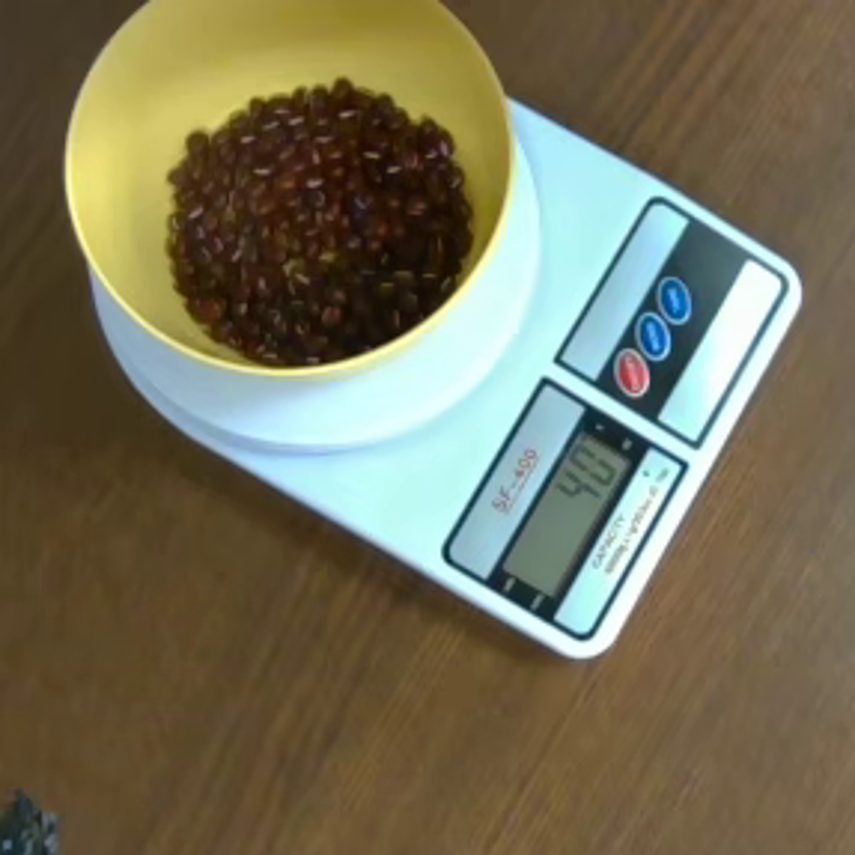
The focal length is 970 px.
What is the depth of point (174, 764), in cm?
31.8
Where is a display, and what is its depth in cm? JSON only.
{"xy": [588, 478], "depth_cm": 31.4}
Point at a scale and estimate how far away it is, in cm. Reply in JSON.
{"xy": [507, 457], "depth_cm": 31.1}
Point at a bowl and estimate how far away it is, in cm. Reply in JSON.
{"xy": [204, 55], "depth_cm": 28.1}
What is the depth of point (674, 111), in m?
0.353
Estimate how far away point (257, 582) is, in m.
0.327
